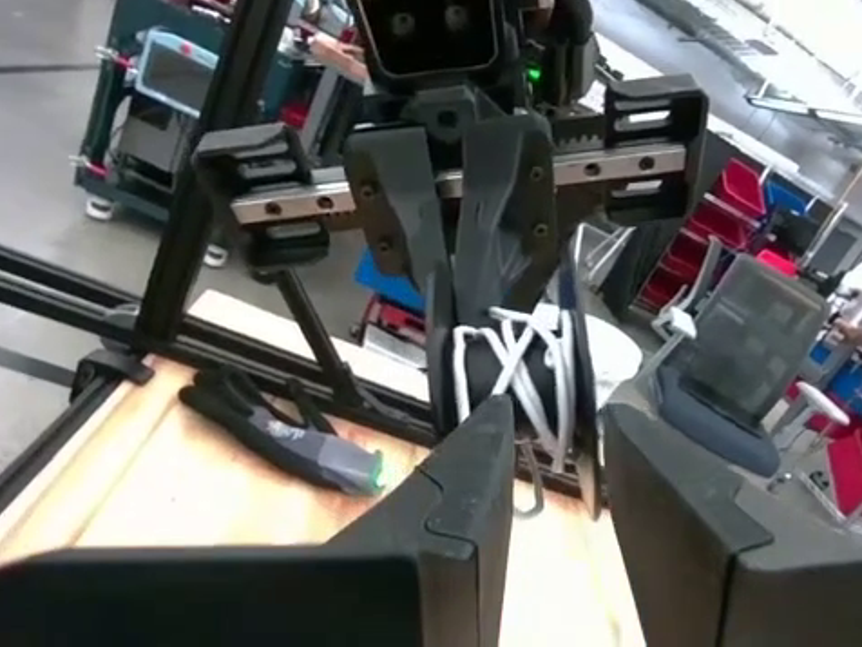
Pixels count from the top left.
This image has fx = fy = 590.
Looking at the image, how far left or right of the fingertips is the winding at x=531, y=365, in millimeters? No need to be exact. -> 4 mm left
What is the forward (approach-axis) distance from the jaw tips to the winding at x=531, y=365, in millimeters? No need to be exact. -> about 39 mm
